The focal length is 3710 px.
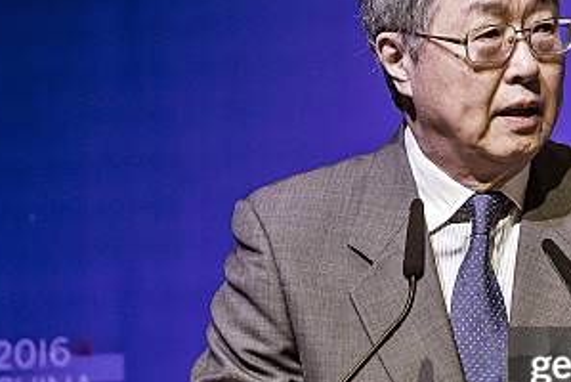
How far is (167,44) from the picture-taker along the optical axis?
8.18 metres

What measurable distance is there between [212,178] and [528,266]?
8.80ft

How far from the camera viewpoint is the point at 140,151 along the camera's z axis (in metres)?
8.16

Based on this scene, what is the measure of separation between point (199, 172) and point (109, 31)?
15.2 inches

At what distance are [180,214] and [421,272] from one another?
11.2 feet

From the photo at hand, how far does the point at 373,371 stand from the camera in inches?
214

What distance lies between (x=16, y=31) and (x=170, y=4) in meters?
0.36

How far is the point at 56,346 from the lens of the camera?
8.04 meters

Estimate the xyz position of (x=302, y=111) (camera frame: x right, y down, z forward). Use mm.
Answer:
(37, -172, 8046)

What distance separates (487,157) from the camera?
18.5 feet

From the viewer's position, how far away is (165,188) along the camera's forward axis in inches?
320

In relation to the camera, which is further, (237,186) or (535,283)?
(237,186)

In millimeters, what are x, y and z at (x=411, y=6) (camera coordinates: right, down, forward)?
(195, -285, 5741)

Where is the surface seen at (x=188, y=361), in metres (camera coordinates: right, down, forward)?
(-0.21, 0.37, 8.01)

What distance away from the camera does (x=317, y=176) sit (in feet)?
19.4

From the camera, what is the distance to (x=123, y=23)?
26.9ft

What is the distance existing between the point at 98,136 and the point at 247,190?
385 mm

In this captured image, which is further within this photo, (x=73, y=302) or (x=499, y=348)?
(x=73, y=302)

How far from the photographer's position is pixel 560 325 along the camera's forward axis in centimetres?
537

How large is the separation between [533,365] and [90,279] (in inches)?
114

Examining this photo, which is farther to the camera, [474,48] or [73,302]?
[73,302]
